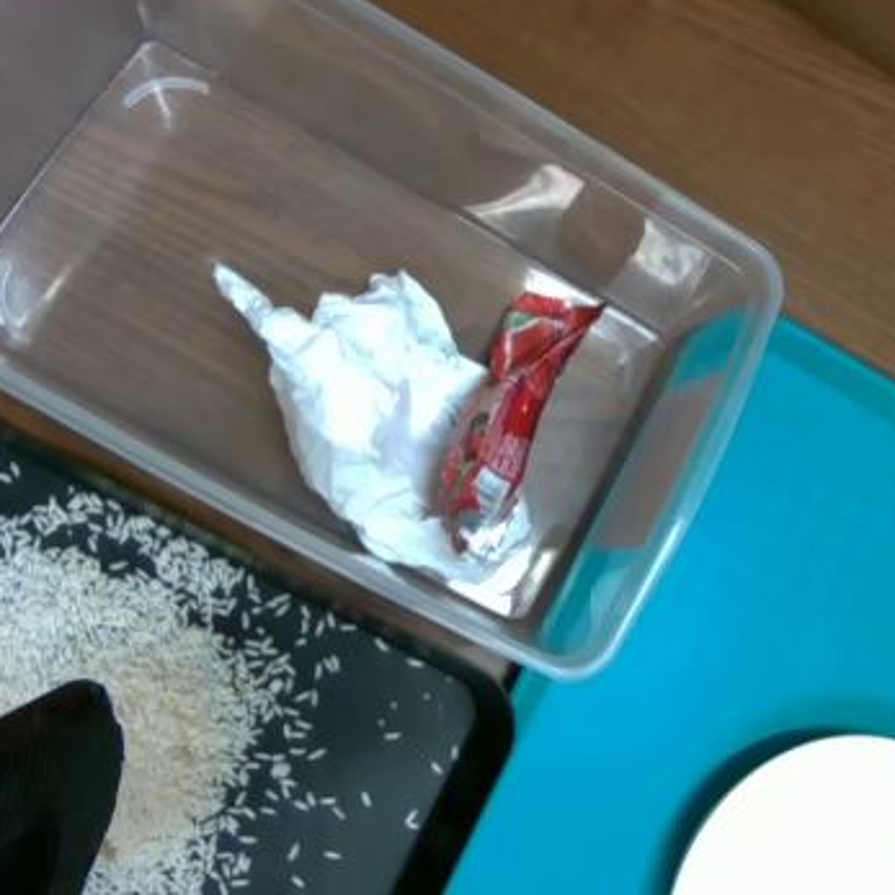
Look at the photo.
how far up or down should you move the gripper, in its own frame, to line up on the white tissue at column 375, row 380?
You'd move 6.0 centimetres down.
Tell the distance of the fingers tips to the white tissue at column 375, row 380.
Approximately 26.4 centimetres.
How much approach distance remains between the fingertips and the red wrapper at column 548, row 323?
30.4 centimetres along the approach axis.
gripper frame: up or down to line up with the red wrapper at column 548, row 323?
Go down.
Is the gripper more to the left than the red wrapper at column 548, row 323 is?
yes
